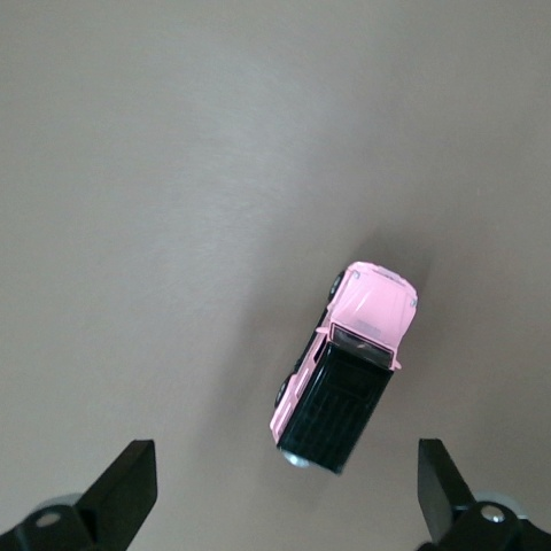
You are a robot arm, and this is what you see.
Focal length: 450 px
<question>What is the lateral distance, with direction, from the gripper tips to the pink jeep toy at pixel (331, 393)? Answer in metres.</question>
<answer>0.019 metres to the right</answer>
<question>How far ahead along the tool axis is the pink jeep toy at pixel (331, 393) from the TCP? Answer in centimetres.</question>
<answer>8.9 centimetres</answer>
